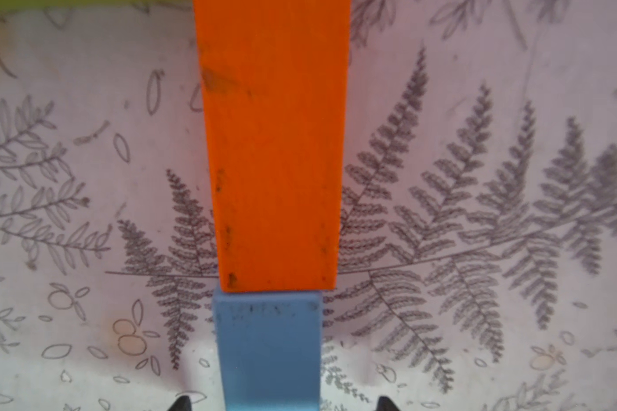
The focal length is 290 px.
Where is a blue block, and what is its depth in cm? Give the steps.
Location: (270, 368)
Endpoints: (223, 390), (319, 393)
Size in pixels = √((319 − 223)² + (393 − 390)²) = 96 px
Real size ≈ 2.7 cm
Distance from the camera = focal length × real size ÷ size in pixels = 290 × 2.7 ÷ 96 = 8.2 cm
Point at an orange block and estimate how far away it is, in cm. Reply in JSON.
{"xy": [272, 126], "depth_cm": 5.8}
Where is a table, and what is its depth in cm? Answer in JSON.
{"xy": [514, 287], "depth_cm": 8.9}
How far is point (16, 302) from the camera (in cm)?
8.6
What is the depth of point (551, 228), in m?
0.08
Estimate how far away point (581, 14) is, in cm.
6.5
